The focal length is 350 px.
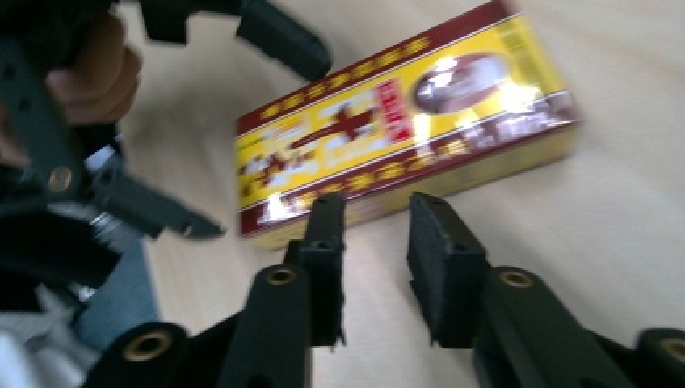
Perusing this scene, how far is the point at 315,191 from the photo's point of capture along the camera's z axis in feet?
0.420

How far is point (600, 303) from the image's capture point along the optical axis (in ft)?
0.332

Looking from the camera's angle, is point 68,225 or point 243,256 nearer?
point 243,256

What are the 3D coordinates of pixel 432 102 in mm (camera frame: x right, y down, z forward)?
(31, -32, 121)

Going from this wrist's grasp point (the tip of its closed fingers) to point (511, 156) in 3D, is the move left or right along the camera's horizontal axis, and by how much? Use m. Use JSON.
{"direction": "right", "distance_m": 0.045}

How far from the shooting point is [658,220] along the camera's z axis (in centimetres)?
10.3

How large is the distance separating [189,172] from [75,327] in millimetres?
247

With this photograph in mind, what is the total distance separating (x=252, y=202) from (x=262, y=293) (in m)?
0.080

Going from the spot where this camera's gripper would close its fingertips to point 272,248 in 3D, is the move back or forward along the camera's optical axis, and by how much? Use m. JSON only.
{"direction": "forward", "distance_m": 0.033}

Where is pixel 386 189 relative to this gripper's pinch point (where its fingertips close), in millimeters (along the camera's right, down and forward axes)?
(6, -8, 6)

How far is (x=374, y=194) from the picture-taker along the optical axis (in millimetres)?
119

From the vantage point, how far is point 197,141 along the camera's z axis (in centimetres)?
20.6

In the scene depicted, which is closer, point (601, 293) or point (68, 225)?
point (601, 293)

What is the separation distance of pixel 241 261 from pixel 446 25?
0.130 m

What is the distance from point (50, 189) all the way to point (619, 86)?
185 millimetres

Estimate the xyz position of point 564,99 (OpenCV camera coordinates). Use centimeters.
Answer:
(6.6, -2.8, 10.3)

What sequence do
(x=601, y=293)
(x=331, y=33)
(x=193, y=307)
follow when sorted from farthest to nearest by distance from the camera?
(x=331, y=33)
(x=193, y=307)
(x=601, y=293)

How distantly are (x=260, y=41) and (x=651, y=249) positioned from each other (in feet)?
0.508

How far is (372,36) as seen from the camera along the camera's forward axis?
0.178 metres

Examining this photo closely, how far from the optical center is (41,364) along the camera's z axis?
0.252 m

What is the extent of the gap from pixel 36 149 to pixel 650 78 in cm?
19.5

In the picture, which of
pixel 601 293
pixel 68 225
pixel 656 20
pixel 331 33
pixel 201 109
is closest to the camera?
pixel 601 293

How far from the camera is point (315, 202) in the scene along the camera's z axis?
91mm

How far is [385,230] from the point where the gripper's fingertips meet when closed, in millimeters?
27

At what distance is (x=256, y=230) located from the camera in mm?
133

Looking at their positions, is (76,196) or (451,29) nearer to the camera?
(76,196)

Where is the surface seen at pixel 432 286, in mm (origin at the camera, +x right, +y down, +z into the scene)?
(20, 21, 78)
